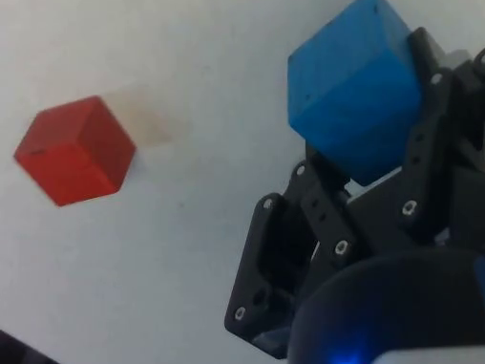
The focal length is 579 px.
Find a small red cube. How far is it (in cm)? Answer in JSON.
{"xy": [77, 150], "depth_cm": 37.1}
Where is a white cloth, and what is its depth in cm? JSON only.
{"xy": [192, 20], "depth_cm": 36.2}
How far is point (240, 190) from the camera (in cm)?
46.3
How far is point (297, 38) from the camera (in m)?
0.367
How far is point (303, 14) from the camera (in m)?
0.356
